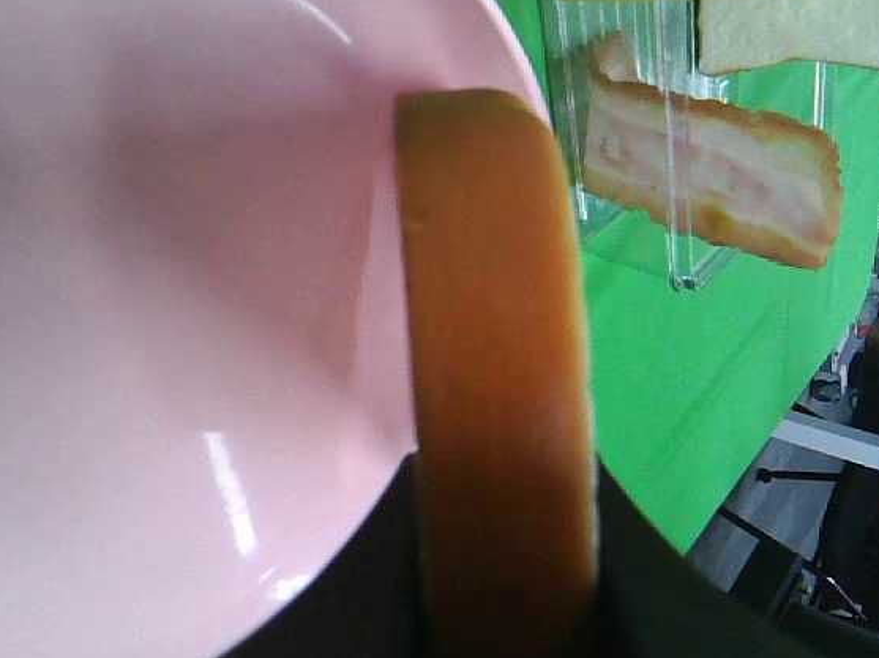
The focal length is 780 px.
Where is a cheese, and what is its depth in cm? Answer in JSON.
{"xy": [504, 464], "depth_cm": 7.8}
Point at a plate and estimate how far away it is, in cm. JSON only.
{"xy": [202, 404], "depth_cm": 17.2}
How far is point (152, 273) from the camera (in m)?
0.157
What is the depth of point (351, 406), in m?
0.199
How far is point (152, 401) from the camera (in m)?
0.163
